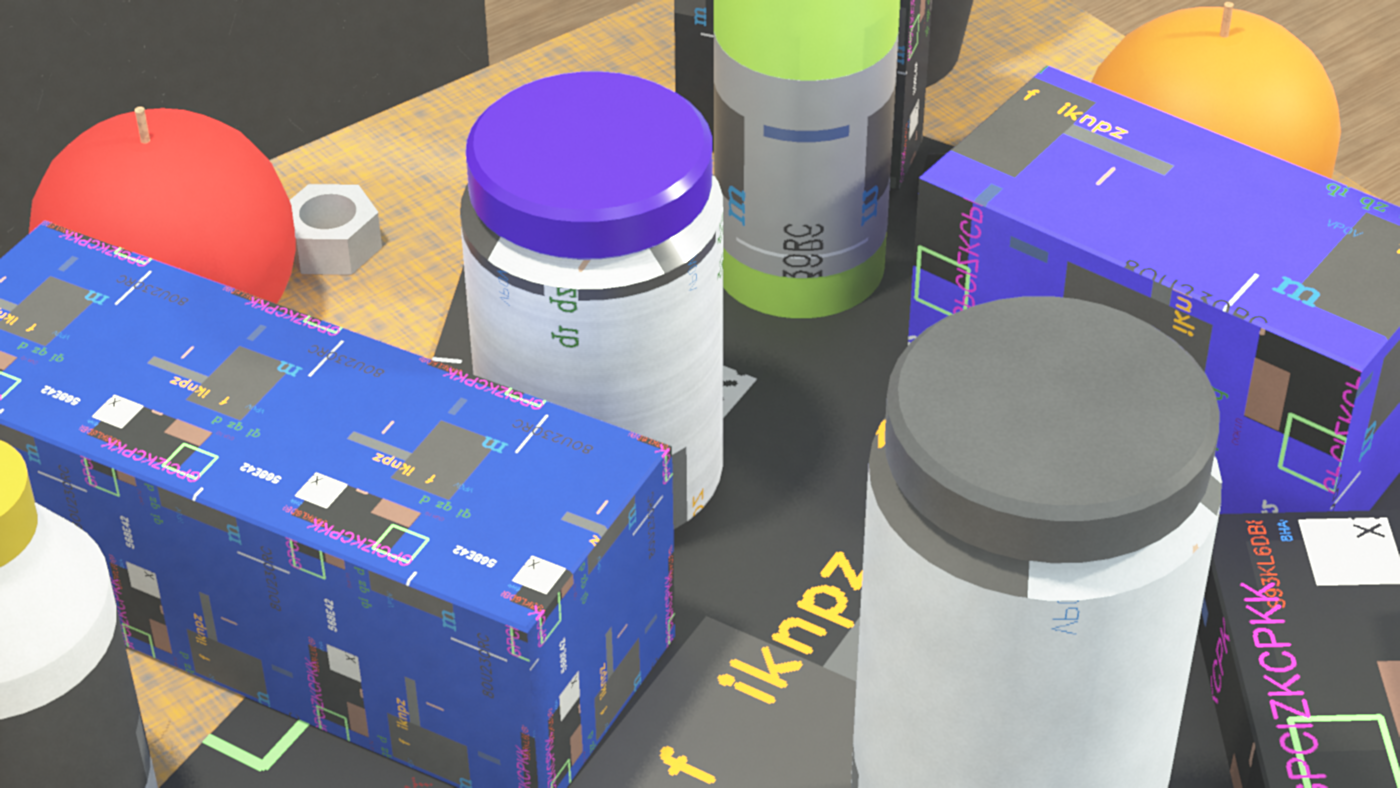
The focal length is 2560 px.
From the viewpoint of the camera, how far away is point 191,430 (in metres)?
0.602

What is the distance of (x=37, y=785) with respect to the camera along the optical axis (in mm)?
557

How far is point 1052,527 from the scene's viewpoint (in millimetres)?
463

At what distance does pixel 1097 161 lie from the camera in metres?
0.668

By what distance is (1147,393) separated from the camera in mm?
484

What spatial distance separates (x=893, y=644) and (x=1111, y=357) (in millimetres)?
71

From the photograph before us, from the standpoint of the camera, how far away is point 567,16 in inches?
77.19

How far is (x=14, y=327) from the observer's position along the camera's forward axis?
630mm

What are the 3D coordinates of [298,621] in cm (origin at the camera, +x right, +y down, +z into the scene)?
(-9.3, 5.3, 59.6)

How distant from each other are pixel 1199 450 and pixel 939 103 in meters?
0.355

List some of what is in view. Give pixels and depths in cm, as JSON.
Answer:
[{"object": "nut", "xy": [334, 229], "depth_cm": 74.5}, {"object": "box", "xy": [1192, 269], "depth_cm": 63.5}]

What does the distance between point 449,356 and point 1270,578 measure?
238mm

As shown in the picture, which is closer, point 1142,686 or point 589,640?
point 1142,686

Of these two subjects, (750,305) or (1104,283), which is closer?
(1104,283)

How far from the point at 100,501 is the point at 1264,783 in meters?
0.277

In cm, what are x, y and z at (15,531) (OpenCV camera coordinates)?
(-14.1, 2.8, 52.8)

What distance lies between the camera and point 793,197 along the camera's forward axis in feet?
2.314

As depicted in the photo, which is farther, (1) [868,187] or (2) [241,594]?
(1) [868,187]
